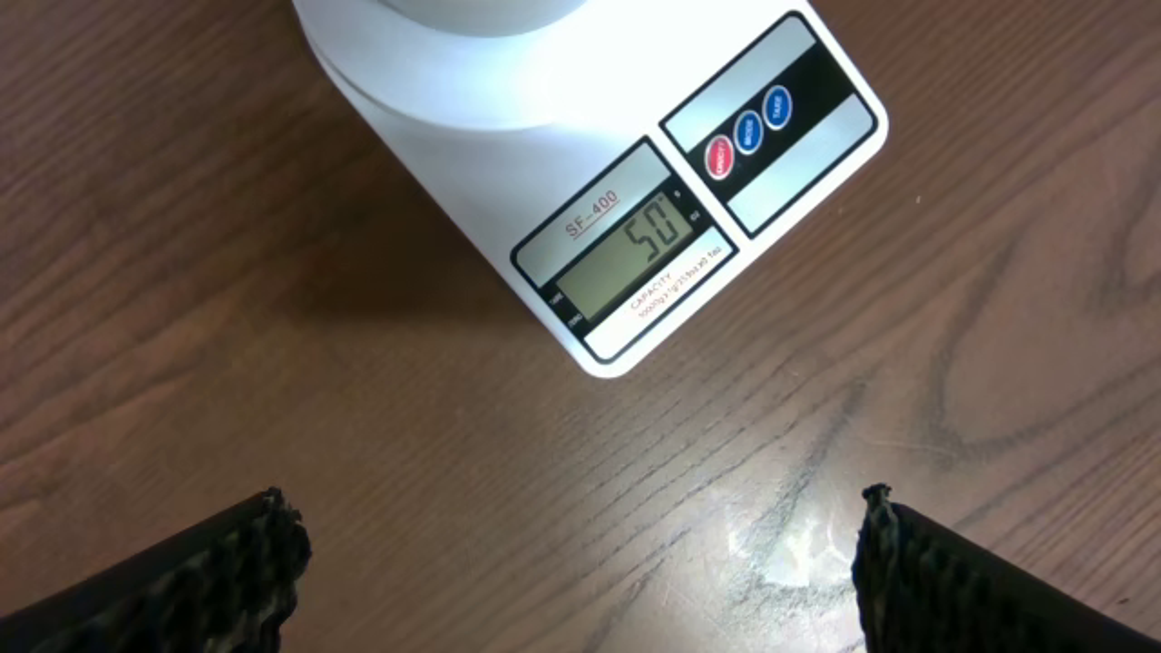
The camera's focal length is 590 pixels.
Work out how long the display is. Use inches. A rough figure will do. Say it as you would aloud. -> two inches
